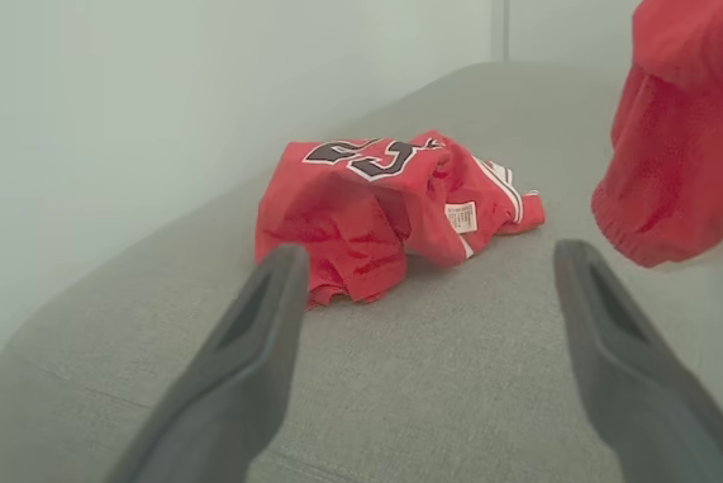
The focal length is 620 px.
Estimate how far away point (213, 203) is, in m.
0.641
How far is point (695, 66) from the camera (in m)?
0.170
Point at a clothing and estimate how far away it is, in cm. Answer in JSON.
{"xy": [375, 202], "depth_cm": 42.5}
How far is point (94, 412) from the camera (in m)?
0.414
